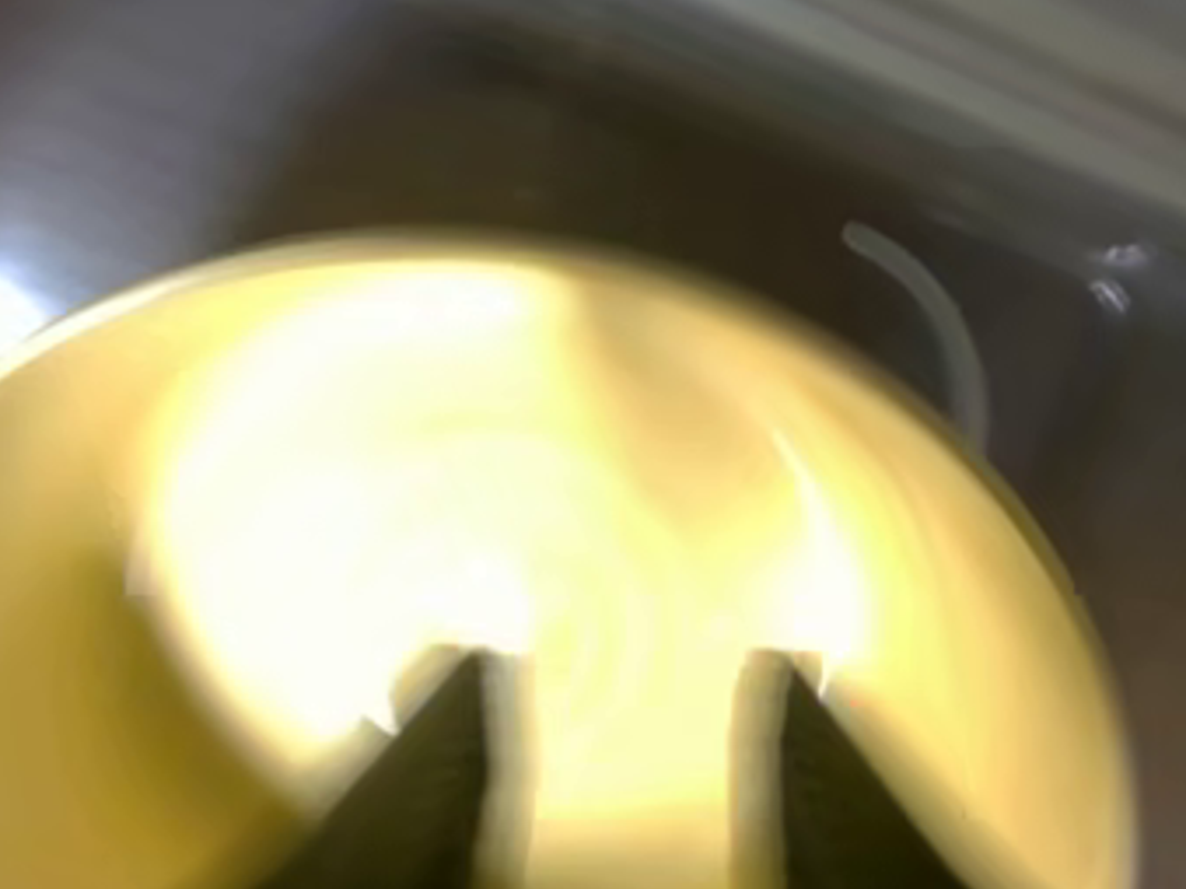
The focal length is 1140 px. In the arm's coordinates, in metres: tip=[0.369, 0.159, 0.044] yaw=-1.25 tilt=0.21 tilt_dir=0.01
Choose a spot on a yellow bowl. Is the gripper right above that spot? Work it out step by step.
Yellow bowl: pixel (15, 747)
Going straight down, the gripper lands at: (593, 530)
Gap right in the picture ≈ -0.066 m
Gap up in the picture ≈ -0.022 m
Picture right, in the arm's axes = (cos(yaw), sin(yaw)) = (cos(-1.25), sin(-1.25)) = (0.315, -0.949)
Picture up, in the arm's axes = (-sin(yaw), cos(yaw)) = (0.949, 0.315)
Move = gap right × picture right + gap up × picture up = -0.066 × (0.315, -0.949) + (-0.022) × (0.949, 0.315) = (-0.042, 0.056) m
Target = tip + move = (0.369, 0.159) + (-0.042, 0.056) = (0.327, 0.215) m
Distance to move = √((-0.042)² + 0.056²) = 0.070 m
Lined up (within 0.02 m)? 0.070 ≥ 0.02, so no
